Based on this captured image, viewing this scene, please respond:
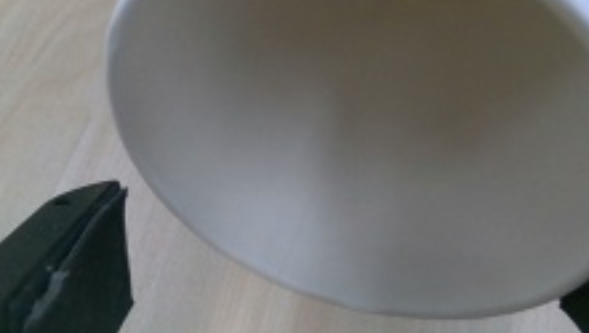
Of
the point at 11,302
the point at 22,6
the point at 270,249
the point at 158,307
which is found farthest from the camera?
the point at 22,6

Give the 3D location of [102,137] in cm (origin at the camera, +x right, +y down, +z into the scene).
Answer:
(-7.3, -1.1, 22.0)

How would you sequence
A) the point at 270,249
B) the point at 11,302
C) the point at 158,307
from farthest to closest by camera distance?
1. the point at 158,307
2. the point at 270,249
3. the point at 11,302

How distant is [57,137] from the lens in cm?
21.7

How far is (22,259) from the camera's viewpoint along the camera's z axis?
73mm

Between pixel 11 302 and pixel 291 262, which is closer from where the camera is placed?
pixel 11 302

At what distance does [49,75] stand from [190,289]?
0.105m

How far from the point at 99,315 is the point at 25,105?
0.161 meters

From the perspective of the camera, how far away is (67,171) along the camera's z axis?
0.211m

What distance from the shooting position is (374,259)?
9.1 cm

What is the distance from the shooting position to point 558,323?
20.7 centimetres

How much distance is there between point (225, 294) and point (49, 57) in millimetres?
121

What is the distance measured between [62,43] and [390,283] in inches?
7.75

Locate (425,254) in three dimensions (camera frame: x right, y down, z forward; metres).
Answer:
(0.020, 0.014, 0.089)

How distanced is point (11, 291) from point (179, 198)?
0.027 metres

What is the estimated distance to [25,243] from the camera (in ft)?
0.252

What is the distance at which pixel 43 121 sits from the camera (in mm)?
220

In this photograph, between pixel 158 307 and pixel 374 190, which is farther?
pixel 158 307

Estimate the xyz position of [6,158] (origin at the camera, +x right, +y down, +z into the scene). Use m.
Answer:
(-0.105, -0.003, 0.210)

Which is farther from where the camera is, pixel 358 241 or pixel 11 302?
pixel 358 241

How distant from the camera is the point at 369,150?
0.095m

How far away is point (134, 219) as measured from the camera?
0.206 meters
